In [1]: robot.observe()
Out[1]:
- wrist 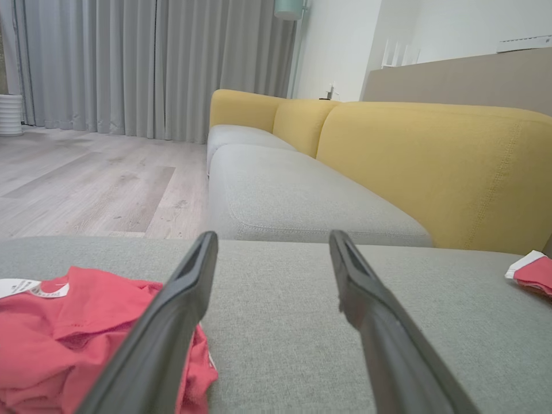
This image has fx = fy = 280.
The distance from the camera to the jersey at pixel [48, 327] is 18cm.
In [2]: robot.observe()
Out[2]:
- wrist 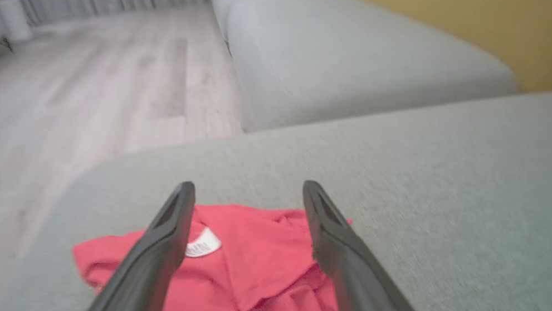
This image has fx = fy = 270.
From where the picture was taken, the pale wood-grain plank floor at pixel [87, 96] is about 132cm away.
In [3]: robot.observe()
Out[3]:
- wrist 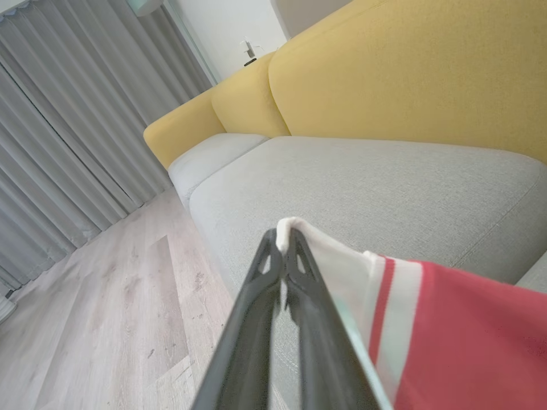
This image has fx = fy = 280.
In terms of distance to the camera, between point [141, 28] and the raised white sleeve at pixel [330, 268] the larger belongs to point [141, 28].
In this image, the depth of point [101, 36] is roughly 267cm.
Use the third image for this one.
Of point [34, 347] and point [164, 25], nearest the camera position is point [34, 347].
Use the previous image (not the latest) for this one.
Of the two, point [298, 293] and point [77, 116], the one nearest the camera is point [298, 293].
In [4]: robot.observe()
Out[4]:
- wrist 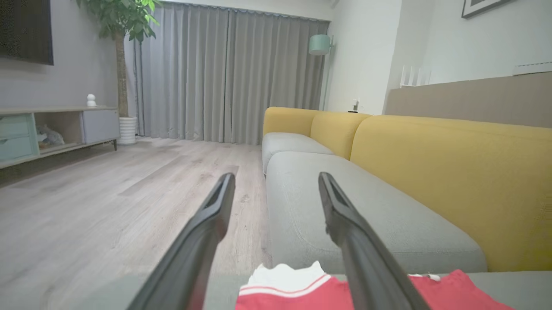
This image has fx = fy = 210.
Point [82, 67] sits 213cm from the camera.
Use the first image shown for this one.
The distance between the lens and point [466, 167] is 72cm.
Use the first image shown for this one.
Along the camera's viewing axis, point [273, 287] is 32cm out.
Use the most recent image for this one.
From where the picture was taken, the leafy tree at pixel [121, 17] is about 223cm away.
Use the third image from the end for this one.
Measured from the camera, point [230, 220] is 21cm away.
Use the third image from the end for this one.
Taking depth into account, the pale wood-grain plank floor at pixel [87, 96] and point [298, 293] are 156cm apart.
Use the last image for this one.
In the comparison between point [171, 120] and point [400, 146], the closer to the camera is point [400, 146].
